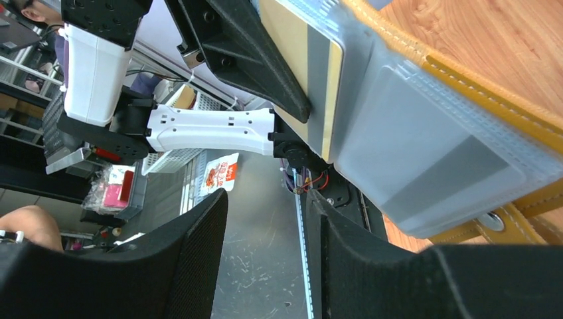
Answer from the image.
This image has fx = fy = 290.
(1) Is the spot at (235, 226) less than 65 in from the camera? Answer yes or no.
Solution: yes
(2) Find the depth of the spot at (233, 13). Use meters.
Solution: Somewhere near 0.132 m.
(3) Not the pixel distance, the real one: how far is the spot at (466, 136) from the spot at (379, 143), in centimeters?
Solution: My estimate is 4.0 cm.
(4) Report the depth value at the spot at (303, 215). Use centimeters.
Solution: Around 53.5 cm.
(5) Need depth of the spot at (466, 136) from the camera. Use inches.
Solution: 3.4 in from the camera.
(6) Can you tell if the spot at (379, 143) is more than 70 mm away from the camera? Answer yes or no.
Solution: yes
